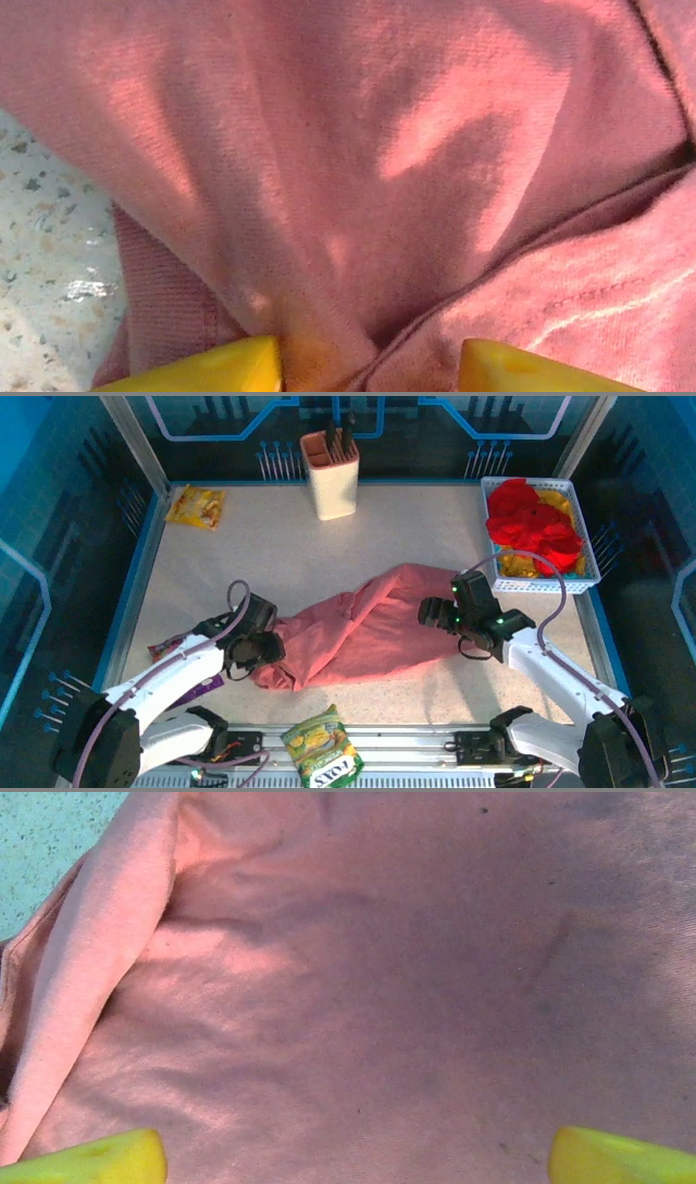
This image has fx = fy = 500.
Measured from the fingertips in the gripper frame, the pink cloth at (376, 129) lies 1 mm right, 41 mm up and 14 mm forward.
